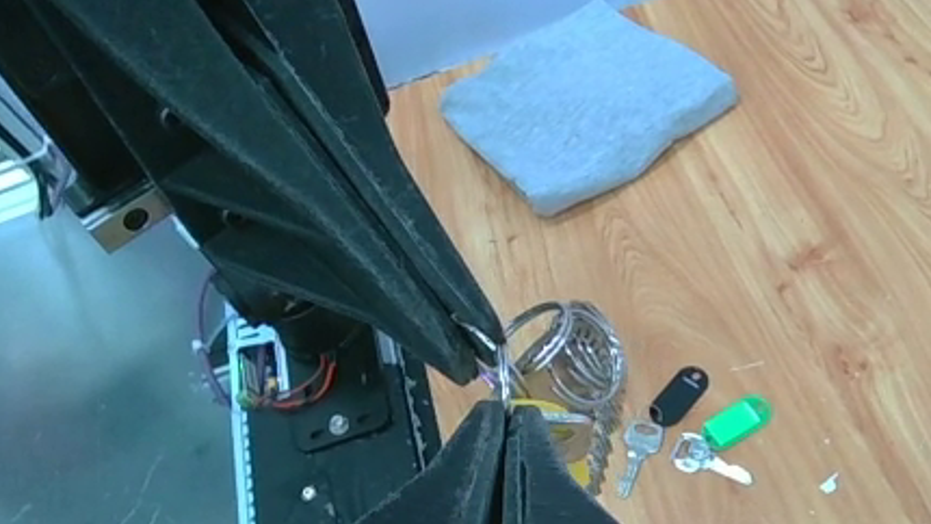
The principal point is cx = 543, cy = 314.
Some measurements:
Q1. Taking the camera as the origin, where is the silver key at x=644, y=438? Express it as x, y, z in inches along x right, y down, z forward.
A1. (2.6, 3.1, 21.6)

